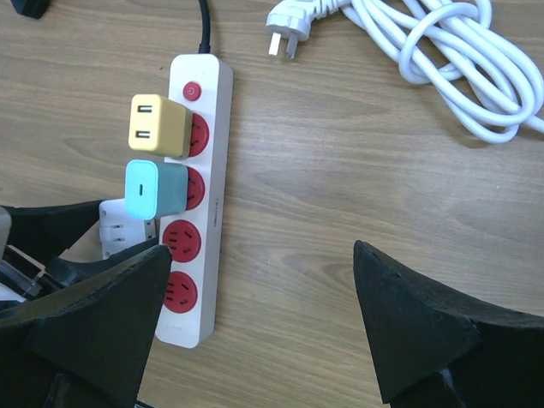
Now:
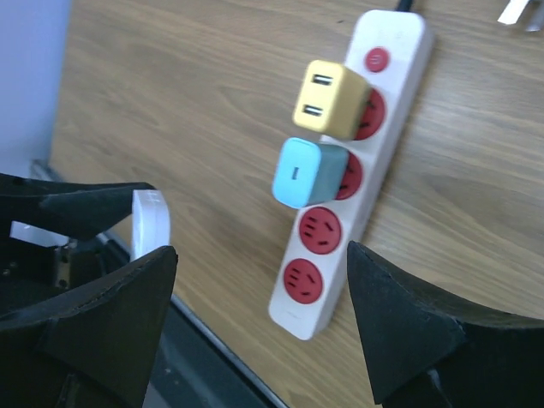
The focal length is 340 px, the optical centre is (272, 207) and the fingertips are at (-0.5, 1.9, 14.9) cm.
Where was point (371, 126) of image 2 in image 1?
[200, 143]
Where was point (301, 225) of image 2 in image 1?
[165, 240]
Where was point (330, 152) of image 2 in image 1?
[170, 168]
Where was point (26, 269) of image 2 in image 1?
out of view
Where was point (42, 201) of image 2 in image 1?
out of view
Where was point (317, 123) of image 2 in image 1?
[150, 145]
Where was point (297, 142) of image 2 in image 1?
[137, 163]
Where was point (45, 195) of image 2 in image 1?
out of view
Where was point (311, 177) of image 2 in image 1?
[154, 189]
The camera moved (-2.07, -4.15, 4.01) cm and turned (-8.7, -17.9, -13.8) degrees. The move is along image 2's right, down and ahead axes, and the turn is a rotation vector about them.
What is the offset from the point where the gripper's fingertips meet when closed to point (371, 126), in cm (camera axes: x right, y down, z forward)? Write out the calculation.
Match in image 1: (200, 143)
Lens distortion: small
Corrected for the turn = (200, 143) rotated by (8.7, 17.9, 13.8) degrees = (330, 85)
Parallax in x = 330 - 371 = -41 px
Pixels from centre = 330 - 272 = 58 px
Depth = (focal length * move right - pixels from centre * move ahead) / parallax = (340 * (-2.07) - 58 * 4.01) / (-41) = (-703.8 - 232.58) / (-41) = -936.38 / (-41) = 22.8 cm
Right of the camera = (x - centre x) * depth / focal length = (371 - 272) * 22.8 / 340 = 6.6 cm
Down from the camera = (y - centre y) * depth / focal length = (126 - 207) * 22.8 / 340 = -5.4 cm
From the fingertips = (right, down, depth) - fingertips = (6.6, -5.4, 22.8) - (-0.5, 1.9, 14.9) = (7.1, -7.3, 7.9) cm
Between the fingers? no
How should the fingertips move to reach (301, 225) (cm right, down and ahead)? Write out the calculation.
Match in image 1: (165, 240)
Lens distortion: small
Corrected for the turn = (165, 240) rotated by (8.7, 17.9, 13.8) degrees = (275, 175)
Parallax in y = 175 - 225 = -50 px
Pixels from centre = 175 - 207 = -32 px
Depth = (focal length * move down - pixels from centre * move ahead) / parallax = (340 * (-4.15) - (-32) * 4.01) / (-50) = (-1411 - (-128.32)) / (-50) = -1282.68 / (-50) = 25.7 cm
Right of the camera = (x - centre x) * depth / focal length = (301 - 272) * 25.7 / 340 = 2.2 cm
Down from the camera = (y - centre y) * depth / focal length = (225 - 207) * 25.7 / 340 = 1.4 cm
From the fingertips = (right, down, depth) - fingertips = (2.2, 1.4, 25.7) - (-0.5, 1.9, 14.9) = (2.7, -0.5, 10.8) cm
Between the fingers? no
